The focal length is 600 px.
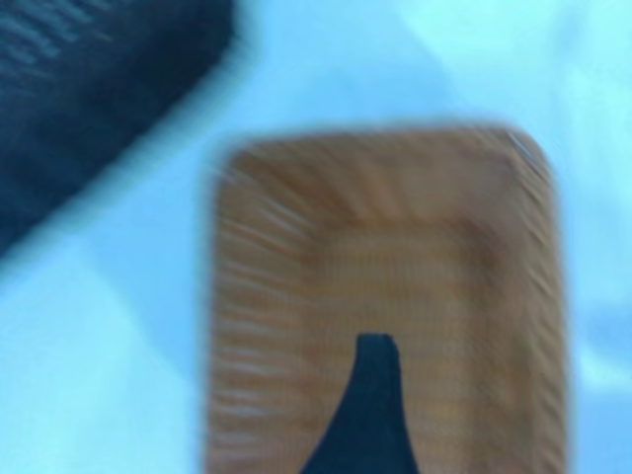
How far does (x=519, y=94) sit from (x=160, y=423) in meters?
0.372

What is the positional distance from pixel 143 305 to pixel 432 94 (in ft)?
0.938

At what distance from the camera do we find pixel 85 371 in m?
0.516

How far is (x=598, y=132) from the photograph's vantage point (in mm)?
412

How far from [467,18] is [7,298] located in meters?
0.463

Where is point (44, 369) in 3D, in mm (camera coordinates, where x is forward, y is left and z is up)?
(532, 242, -110)

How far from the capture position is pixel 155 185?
1.676 ft

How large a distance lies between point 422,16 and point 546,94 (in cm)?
11.0

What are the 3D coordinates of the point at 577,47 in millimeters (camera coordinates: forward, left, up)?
(415, -172, 134)

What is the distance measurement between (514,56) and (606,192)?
113mm

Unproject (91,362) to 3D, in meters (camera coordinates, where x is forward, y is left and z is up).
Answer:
(0.514, 0.195, -0.100)

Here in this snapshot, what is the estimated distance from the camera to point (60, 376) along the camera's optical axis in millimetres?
524

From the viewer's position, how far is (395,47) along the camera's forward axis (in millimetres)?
462

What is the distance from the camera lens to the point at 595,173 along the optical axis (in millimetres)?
413

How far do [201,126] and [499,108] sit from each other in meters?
0.243

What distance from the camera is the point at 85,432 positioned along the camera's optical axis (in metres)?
0.510

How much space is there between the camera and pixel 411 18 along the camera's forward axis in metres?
0.459

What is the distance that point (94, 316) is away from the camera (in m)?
0.515
